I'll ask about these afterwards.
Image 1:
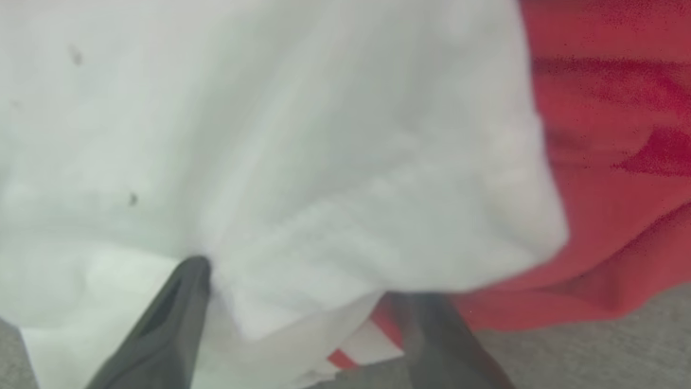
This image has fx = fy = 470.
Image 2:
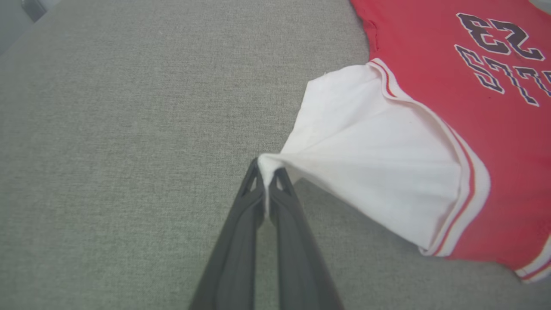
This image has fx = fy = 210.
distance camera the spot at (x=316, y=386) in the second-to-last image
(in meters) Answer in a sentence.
The camera depth at the spot at (x=316, y=386) in the second-to-last image is 0.119 metres.
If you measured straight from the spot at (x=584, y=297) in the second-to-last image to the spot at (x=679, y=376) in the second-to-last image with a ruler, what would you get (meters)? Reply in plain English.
Straight-line distance, the spot at (x=584, y=297) in the second-to-last image to the spot at (x=679, y=376) in the second-to-last image: 0.036 metres.
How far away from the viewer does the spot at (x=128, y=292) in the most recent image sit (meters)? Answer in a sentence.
The spot at (x=128, y=292) in the most recent image has a depth from the camera of 0.116 metres.
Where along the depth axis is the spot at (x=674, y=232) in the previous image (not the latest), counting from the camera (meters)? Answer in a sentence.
In camera coordinates, the spot at (x=674, y=232) in the previous image (not the latest) has a depth of 0.100 metres.
